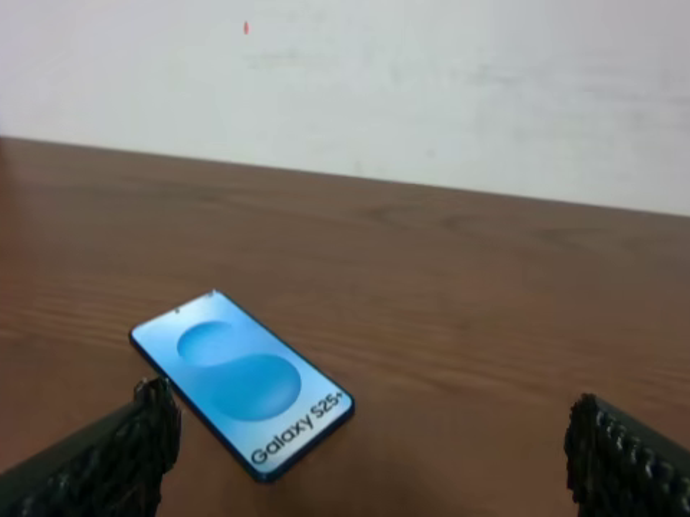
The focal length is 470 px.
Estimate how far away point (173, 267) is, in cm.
40.8
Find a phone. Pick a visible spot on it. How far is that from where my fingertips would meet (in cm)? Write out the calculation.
Where the fingertips would meet: at (368, 424), depth ≈ 9.5 cm
Phone: at (262, 397), depth ≈ 28.9 cm
Forward = object depth - fingertip depth = 28.9 - 9.5 = 19.4 cm
Right of the fingertips ≈ -6.8 cm
Down from the fingertips ≈ 5.2 cm
Distance = √(forward² + right² + down²) = √(19.4² + (-6.8)² + 5.2²) = 21.2 cm
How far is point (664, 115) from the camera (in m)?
0.55
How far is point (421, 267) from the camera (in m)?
0.44
